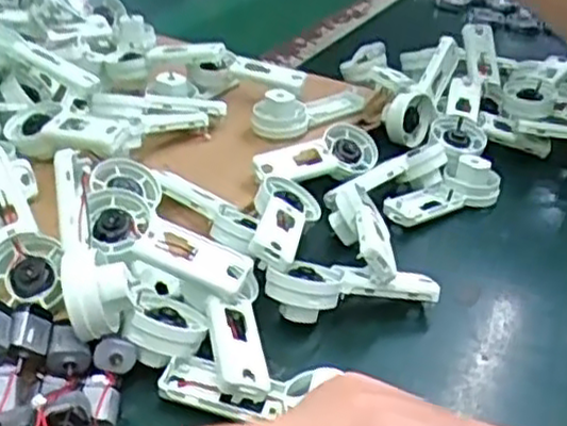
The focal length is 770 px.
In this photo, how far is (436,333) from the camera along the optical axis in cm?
41.1

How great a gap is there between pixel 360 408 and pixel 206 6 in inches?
48.80

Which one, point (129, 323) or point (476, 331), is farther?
point (476, 331)

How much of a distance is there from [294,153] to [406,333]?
5.59 inches

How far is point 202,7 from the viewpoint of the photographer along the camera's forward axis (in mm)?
1333

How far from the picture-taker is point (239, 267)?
0.37 meters

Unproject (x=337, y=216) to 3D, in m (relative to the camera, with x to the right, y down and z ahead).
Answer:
(0.032, 0.002, 0.448)

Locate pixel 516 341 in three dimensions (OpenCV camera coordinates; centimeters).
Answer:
(12.4, 6.8, 40.4)

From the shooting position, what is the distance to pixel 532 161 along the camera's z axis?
0.55 metres

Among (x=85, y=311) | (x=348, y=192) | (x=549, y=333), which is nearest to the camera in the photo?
(x=85, y=311)

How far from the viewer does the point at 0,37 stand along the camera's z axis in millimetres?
509

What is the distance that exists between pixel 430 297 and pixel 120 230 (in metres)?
0.17

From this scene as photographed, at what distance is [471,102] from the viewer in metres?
0.55

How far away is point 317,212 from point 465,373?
0.13 m

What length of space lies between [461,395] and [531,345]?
0.06m

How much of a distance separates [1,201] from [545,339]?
28.9cm

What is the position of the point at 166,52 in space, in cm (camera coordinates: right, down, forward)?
(-8.6, -11.7, 56.2)

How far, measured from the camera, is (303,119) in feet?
1.73

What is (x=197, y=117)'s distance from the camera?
524 mm

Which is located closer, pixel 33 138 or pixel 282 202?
pixel 282 202

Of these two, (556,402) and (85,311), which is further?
(556,402)

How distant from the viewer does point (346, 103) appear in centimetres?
56.7

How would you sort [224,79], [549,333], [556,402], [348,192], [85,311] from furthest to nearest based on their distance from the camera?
1. [224,79]
2. [348,192]
3. [549,333]
4. [556,402]
5. [85,311]
